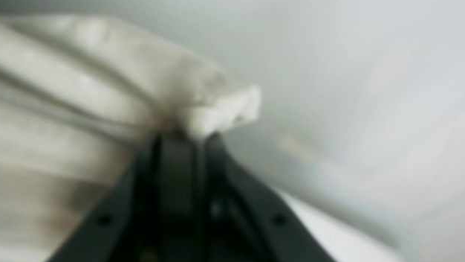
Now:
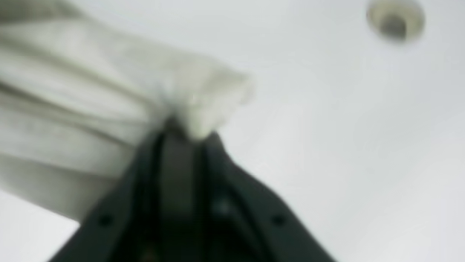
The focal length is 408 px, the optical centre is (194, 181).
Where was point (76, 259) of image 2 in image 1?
on the gripper
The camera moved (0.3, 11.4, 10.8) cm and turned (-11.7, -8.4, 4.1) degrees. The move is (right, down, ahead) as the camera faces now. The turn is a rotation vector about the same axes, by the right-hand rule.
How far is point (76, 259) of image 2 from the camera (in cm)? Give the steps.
Same point in image 1: it moves with the camera, so can't triangulate
Depth ≈ 7.4 cm
